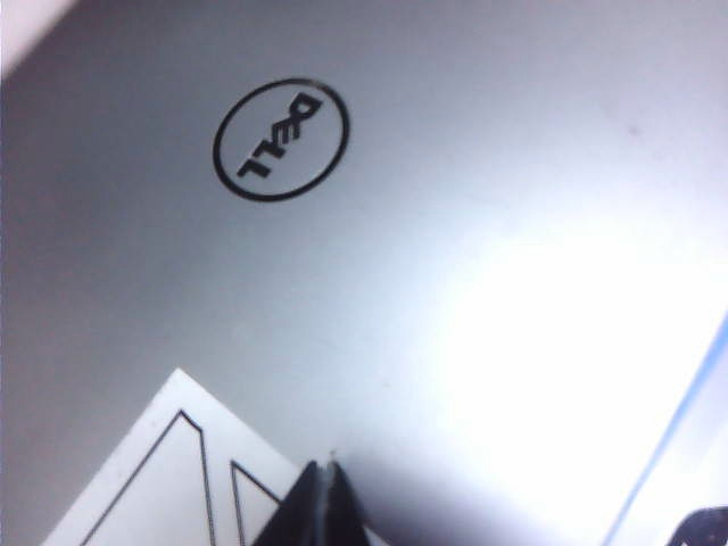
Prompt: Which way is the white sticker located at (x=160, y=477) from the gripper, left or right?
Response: left

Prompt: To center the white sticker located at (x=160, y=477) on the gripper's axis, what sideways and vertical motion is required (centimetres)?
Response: left 4.1, down 2.1

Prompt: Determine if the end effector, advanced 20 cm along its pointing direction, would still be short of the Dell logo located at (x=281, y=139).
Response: no

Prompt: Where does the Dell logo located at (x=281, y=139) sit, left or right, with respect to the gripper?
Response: left

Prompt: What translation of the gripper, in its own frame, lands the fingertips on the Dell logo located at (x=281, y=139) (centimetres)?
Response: left 1.9, up 4.0, forward 8.8

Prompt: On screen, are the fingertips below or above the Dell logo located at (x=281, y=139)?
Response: below

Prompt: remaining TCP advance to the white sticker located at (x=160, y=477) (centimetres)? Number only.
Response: 1.8

